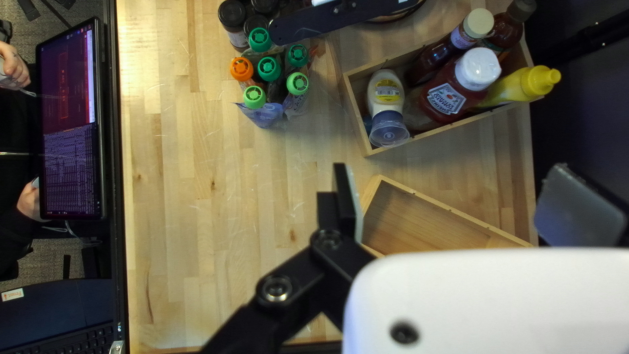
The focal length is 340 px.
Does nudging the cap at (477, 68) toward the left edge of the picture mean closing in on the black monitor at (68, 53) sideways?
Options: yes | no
yes

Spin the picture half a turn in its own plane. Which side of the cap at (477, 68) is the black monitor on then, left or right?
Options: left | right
right

